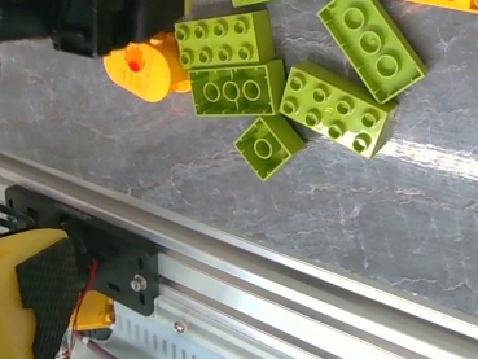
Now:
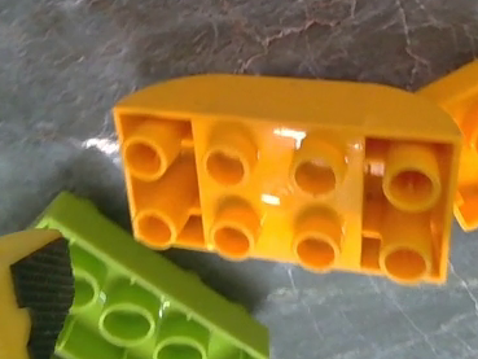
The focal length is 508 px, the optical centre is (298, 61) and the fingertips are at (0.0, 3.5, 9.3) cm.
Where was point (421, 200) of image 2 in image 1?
out of view
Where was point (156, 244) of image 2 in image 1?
out of view
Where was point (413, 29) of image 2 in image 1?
out of view
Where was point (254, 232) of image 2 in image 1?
out of view
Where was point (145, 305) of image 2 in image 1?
[380, 36]
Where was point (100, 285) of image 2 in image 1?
[365, 21]
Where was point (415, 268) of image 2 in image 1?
out of view
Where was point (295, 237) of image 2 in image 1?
out of view
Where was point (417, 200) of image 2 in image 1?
out of view
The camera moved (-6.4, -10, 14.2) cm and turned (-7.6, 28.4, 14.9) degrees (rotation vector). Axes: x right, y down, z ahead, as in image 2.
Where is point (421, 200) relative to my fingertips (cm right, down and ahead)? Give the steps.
In image 1: out of view, so can't triangulate
Depth ≈ 8.4 cm
Right of the camera = (x − centre x) × depth / focal length = (421 − 298) × 8.4 / 508 = 2.0 cm
Down from the camera = (y − centre y) × depth / focal length = (200 − 61) × 8.4 / 508 = 2.3 cm
From the fingertips = (right, down, depth) − fingertips = (2.0, 2.3, 8.4) − (0.0, 3.5, 9.3) = (2.0, -1.2, -0.9) cm
Would the fingertips close on that exact spot? maybe
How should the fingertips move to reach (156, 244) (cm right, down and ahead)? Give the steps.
In image 1: out of view, so can't triangulate
Depth ≈ 10.0 cm
Right of the camera = (x − centre x) × depth / focal length = (156 − 298) × 10.0 / 508 = -2.8 cm
Down from the camera = (y − centre y) × depth / focal length = (244 − 61) × 10.0 / 508 = 3.6 cm
From the fingertips = (right, down, depth) − fingertips = (-2.8, 3.6, 10.0) − (0.0, 3.5, 9.3) = (-2.8, 0.1, 0.7) cm
Would the fingertips close on that exact spot? maybe
